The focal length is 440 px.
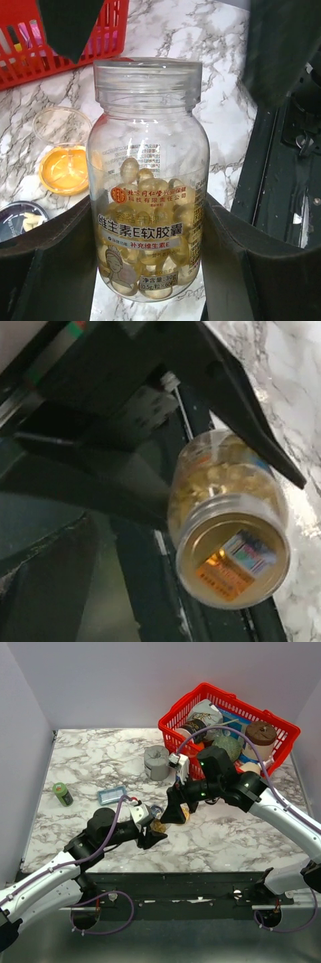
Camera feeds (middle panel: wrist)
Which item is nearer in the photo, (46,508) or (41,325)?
(41,325)

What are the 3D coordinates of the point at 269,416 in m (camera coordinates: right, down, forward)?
(0.108, -0.065, 0.427)

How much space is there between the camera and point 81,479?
187 mm

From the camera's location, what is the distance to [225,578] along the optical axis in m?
0.155

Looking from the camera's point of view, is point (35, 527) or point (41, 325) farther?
point (35, 527)

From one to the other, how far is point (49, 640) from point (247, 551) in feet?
0.226

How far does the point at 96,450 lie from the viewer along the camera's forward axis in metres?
0.216

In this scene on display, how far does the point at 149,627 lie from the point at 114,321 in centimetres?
39.0

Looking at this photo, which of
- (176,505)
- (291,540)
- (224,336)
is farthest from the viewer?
(224,336)

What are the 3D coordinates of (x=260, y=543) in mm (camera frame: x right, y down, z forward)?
(35, 21, 150)

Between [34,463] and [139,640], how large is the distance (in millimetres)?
366

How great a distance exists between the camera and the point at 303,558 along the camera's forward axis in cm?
39.6

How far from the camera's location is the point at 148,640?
0.483 metres

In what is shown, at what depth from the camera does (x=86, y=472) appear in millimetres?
188

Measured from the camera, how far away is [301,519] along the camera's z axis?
15.75 inches

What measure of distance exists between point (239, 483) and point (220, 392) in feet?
0.134

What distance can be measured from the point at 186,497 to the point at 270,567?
0.151 ft

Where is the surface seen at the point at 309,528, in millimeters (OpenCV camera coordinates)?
(138, 44, 395)

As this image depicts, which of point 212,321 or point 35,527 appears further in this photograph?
point 35,527

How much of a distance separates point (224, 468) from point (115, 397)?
2.25 inches

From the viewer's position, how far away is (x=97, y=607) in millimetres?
525

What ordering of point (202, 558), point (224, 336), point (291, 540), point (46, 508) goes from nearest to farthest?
point (202, 558) → point (291, 540) → point (224, 336) → point (46, 508)

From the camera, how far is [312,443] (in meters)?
0.399
